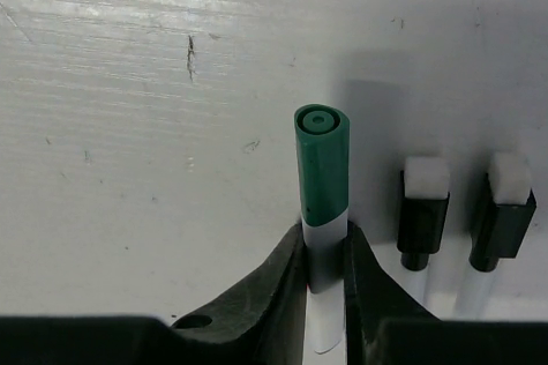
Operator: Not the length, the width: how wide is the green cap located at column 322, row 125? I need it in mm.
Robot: About 12 mm.
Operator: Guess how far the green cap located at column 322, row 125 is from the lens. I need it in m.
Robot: About 0.100 m.
